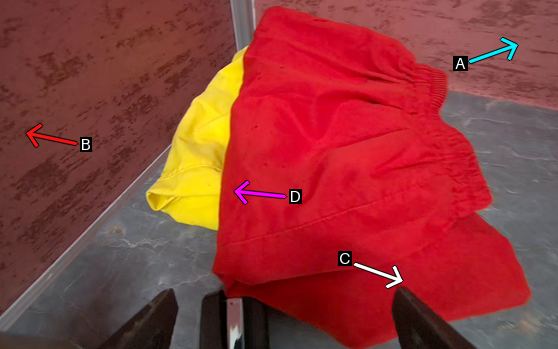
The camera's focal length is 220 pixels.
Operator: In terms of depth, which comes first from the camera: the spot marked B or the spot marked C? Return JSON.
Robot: {"estimate": "spot marked C"}
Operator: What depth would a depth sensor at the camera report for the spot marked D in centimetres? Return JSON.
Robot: {"estimate_cm": 18.5}
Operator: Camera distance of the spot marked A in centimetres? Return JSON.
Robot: {"estimate_cm": 33.7}
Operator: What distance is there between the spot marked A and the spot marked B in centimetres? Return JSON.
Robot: {"estimate_cm": 64.4}
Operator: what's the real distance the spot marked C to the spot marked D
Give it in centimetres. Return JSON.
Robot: {"estimate_cm": 14.5}
